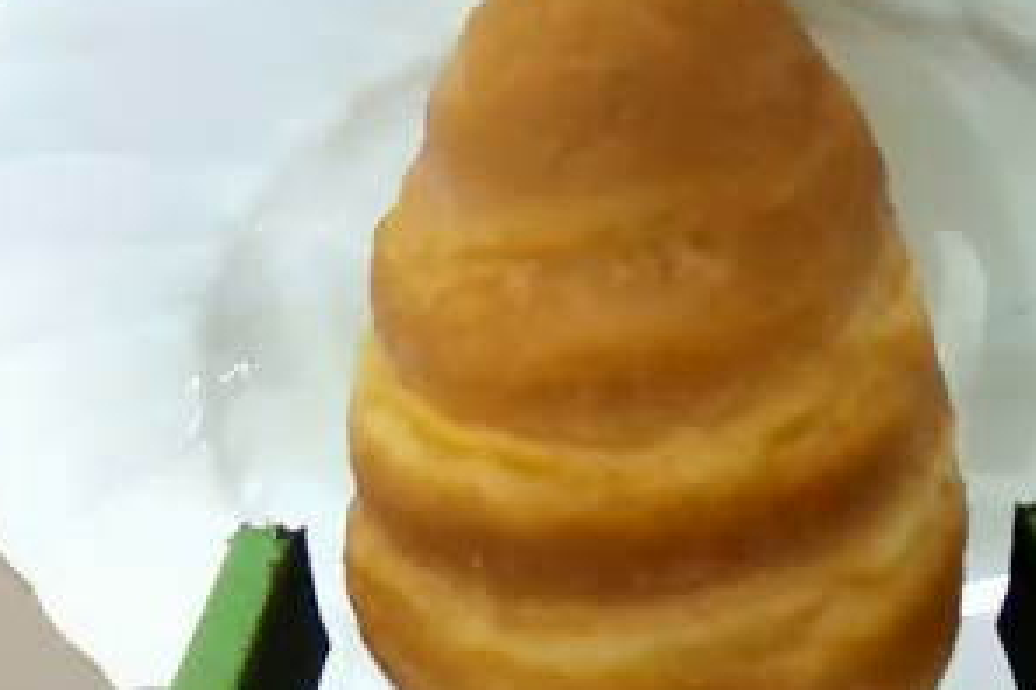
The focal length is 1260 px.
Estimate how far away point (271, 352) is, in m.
0.149
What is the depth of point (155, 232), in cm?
13.9
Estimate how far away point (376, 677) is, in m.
0.186
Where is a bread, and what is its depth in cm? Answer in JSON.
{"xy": [656, 516], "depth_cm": 10.9}
